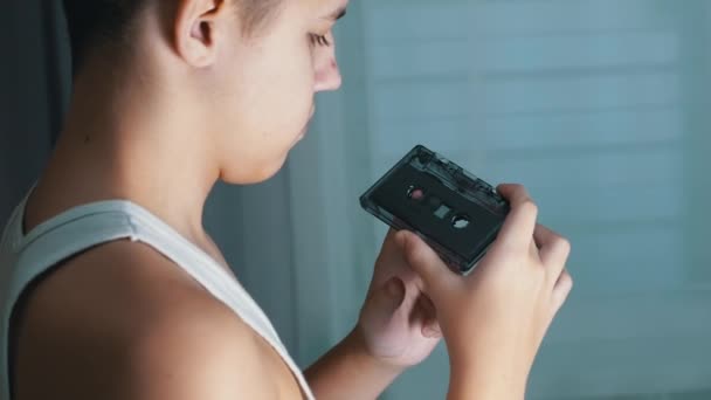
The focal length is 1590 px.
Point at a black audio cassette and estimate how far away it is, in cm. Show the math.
Location: (439, 206)
Edges: (380, 178), (496, 235)
Size in pixels = √((496 - 380)² + (235 - 178)²) = 129 px
Physical size ≈ 8.8 cm
Depth = focal length × physical size / size in pixels = 1590 × 8.8 / 129 = 108.5 cm
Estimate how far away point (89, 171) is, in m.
0.913
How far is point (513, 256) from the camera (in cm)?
100.3
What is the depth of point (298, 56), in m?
0.968
